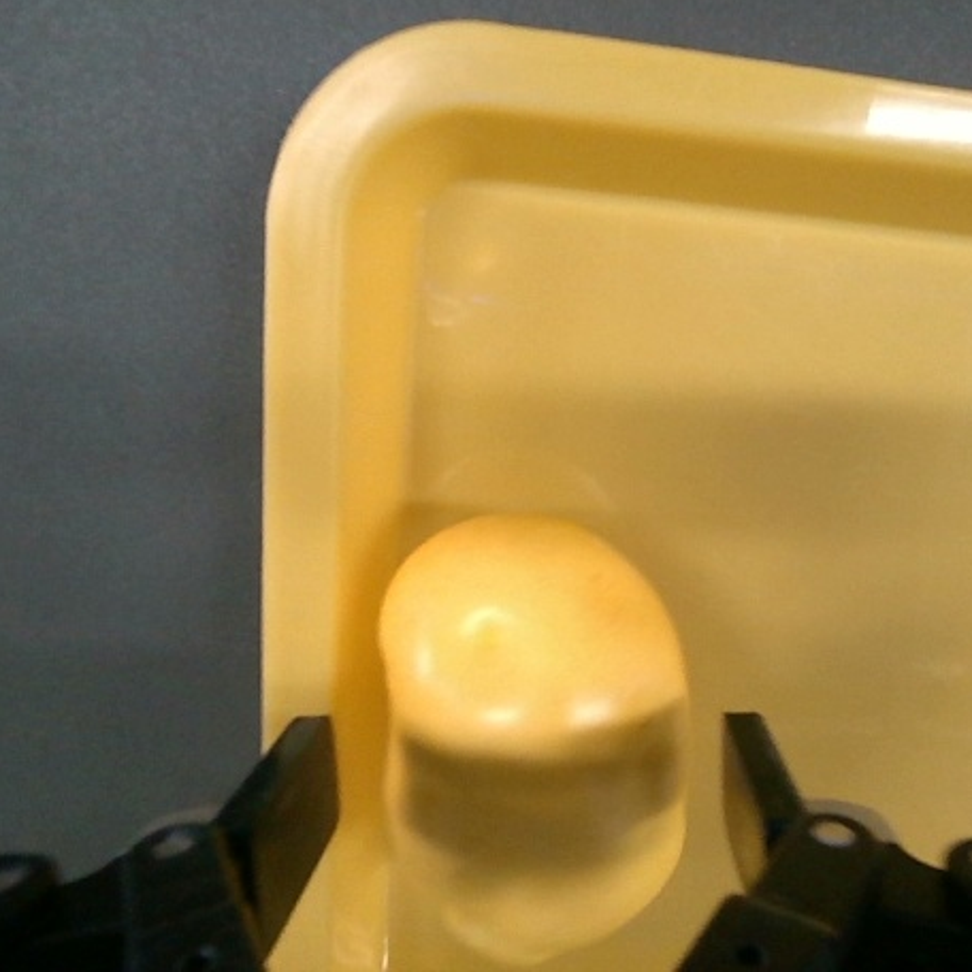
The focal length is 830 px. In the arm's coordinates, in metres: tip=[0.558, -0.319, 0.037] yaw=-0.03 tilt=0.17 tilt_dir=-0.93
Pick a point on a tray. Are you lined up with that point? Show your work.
Tray: pixel (885, 359)
Going straight down, the gripper lands at: (530, 781)
Error right in the image ≈ 0.088 m
Error up in the image ≈ 0.078 m
Image right, in the arm's axes = (cos(yaw), sin(yaw)) = (cos(-0.03), sin(-0.03)) = (1.000, -0.030)
Image up, in the arm's axes = (-sin(yaw), cos(yaw)) = (0.030, 1.000)
Move = error right × image right + error up × image up = 0.088 × (1.000, -0.030) + 0.078 × (0.030, 1.000) = (0.090, 0.075) m
Goal = tip + move = (0.558, -0.319) + (0.090, 0.075) = (0.648, -0.244) m
Distance to move = √(0.090² + 0.075²) = 0.117 m
Lined up (within 0.02 m)? 0.117 ≥ 0.02, so no
